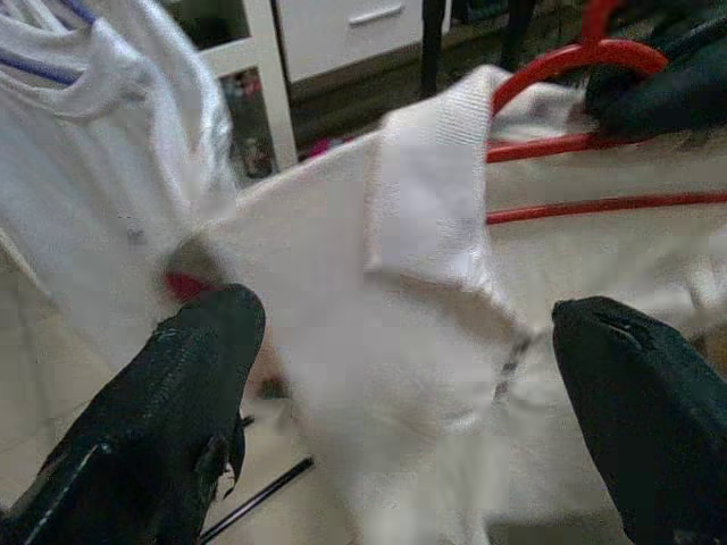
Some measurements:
> Checking: how far is the spot at pixel [665, 348] from my camera right now in m?
It's about 0.070 meters away.
> Does the camera see the spot at pixel [558, 210] from a shorter distance than the spot at pixel [125, 401]? Yes or no?
No
> How distant is the spot at pixel [286, 250] from the spot at pixel [636, 503] in m?
About 0.163 meters.
> At what distance from the camera does the spot at pixel [519, 328] appear in m?
Close to 0.270 meters.
> From the camera's point of view, which is nearer: the spot at pixel [293, 192] or the spot at pixel [636, 503]?
The spot at pixel [636, 503] is closer to the camera.
> Judging from the image, how far is the spot at pixel [293, 192] from the spot at pixel [665, 348] in m?
Estimated: 0.148 meters.
> Depth estimate for the spot at pixel [286, 250], please. (Unit: m)
I'd estimate 0.207 meters.
